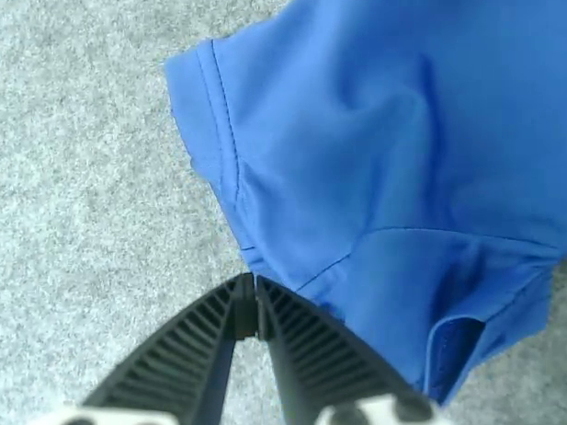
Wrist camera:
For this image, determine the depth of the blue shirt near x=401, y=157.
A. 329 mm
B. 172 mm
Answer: B
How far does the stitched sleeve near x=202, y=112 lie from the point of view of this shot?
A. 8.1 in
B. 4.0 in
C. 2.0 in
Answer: A
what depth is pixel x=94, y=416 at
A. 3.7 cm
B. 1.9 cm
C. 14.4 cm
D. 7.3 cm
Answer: D
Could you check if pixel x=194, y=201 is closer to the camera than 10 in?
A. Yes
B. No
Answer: A
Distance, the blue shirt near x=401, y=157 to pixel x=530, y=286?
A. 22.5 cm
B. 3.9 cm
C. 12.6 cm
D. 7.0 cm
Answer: D
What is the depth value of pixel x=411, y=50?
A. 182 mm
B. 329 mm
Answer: A
